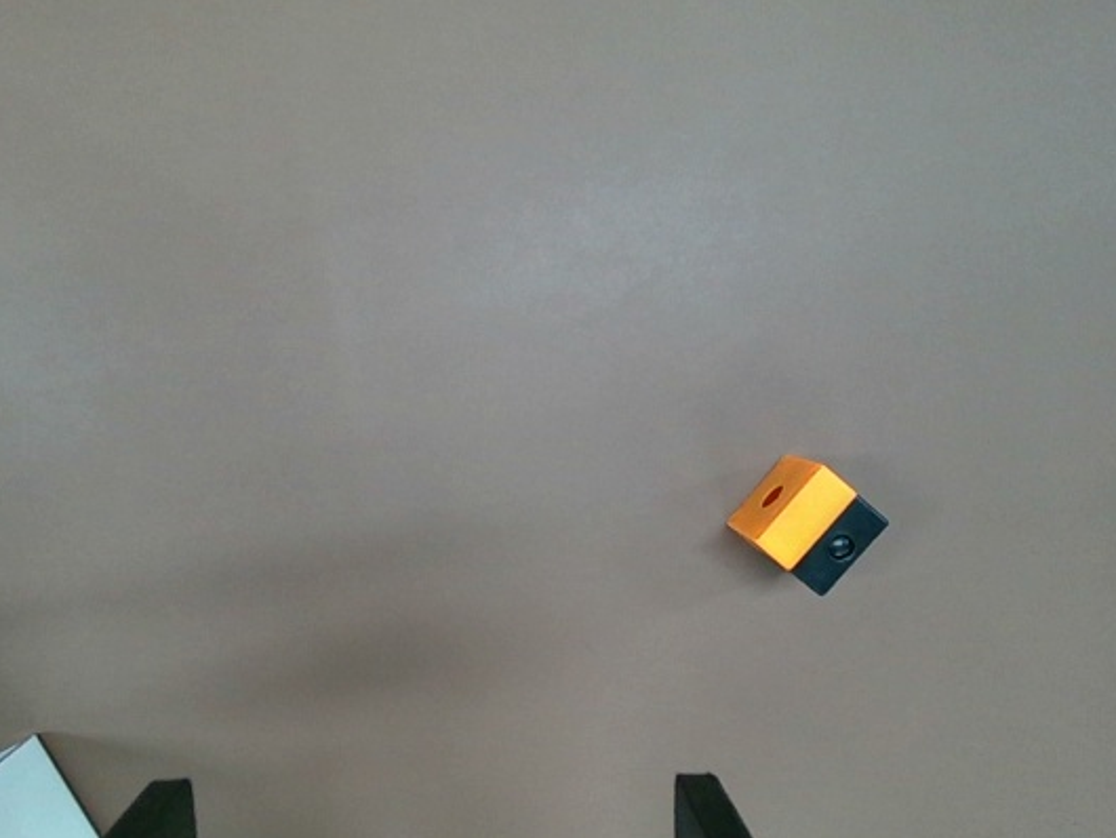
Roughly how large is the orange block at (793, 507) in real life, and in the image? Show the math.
Physical size ≈ 7.2 cm
Opposite edges: (759, 548), (827, 468)
Apparent size = √((827 − 759)² + (548 − 468)²) = 105 px
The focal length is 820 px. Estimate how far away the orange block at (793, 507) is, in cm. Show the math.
Depth = focal length × physical size / apparent size = 820 × 7.2 / 105 = 56.2 cm
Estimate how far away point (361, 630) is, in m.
0.654
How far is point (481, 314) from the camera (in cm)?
61.8
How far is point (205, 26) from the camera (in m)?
0.585
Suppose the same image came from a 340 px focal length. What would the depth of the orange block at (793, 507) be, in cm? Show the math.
Depth = focal length × physical size / apparent size = 340 × 7.2 / 105 = 23.3 cm
